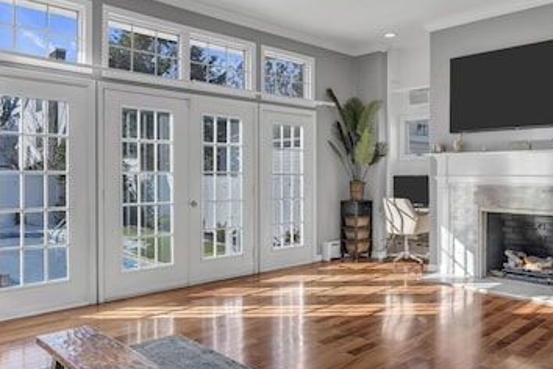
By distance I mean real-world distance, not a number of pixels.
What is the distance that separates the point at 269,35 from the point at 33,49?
2.66 metres

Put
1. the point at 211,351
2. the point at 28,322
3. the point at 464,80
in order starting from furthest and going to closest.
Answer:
the point at 464,80 > the point at 28,322 > the point at 211,351

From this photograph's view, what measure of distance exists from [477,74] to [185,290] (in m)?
3.82

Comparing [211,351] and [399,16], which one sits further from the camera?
[399,16]

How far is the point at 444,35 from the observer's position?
214 inches

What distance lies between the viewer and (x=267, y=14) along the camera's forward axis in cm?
528

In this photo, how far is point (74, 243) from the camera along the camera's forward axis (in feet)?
13.6

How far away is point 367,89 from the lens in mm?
6632

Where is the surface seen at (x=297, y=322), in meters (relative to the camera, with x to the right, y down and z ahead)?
(0.17, 1.07, 3.67)

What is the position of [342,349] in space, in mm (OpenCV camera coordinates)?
(437, 1077, 3107)

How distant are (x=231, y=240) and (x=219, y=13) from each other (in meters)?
2.46

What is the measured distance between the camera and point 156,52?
4762 millimetres

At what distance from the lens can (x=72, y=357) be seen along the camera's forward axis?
1880 millimetres

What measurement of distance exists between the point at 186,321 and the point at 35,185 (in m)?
1.67

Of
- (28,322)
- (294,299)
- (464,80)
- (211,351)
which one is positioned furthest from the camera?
(464,80)

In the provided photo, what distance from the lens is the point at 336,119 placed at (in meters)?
6.52

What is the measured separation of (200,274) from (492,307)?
283 cm

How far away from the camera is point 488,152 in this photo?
496cm

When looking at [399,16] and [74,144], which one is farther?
[399,16]

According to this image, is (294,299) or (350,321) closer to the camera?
(350,321)

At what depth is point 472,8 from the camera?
4.97m

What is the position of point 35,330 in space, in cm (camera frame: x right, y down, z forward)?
(-176, 106, 352)

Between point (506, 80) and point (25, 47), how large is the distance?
4.52 meters
